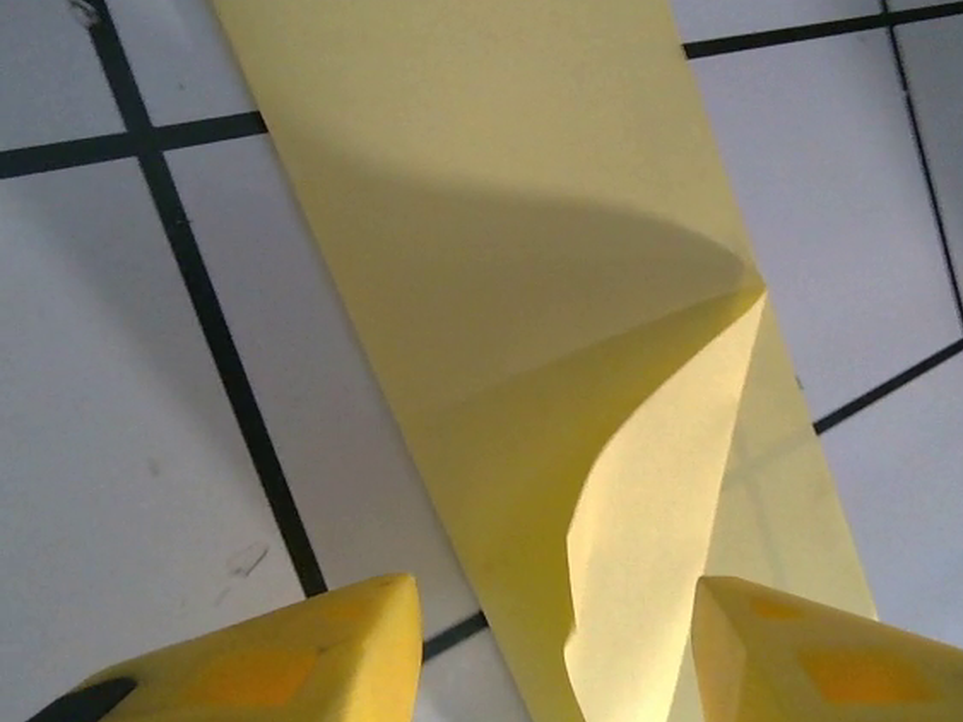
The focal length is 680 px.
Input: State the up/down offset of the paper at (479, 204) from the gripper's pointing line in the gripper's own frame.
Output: Up by 4 centimeters
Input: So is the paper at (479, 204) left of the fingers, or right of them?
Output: Left
